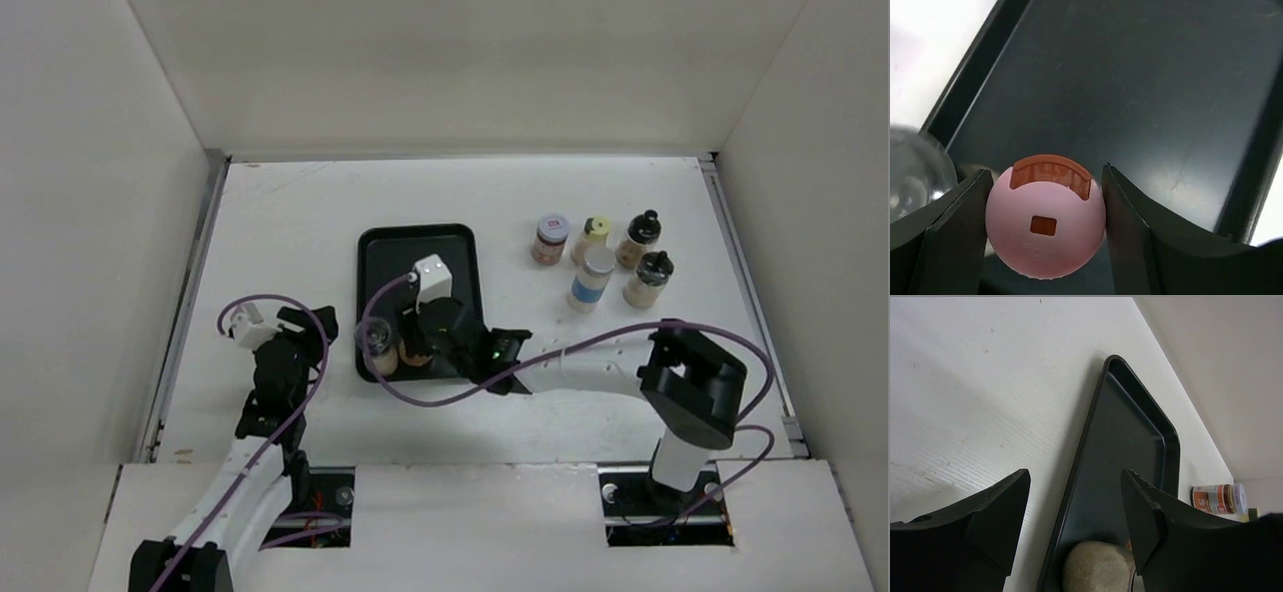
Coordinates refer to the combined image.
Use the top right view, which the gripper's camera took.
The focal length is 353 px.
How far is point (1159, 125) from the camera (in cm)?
27.1
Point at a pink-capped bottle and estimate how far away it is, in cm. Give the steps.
Location: (1045, 227)
Edge pixels: (1045, 155), (1045, 278)
Span in pixels = 278 - 155 = 123 px
Physical span ~ 4.5 cm
Distance = focal length * physical span / span in pixels = 353 * 4.5 / 123 = 12.9 cm
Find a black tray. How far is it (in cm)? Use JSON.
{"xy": [1174, 66], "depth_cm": 28.3}
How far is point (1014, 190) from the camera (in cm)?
12.8
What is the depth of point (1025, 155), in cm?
27.6
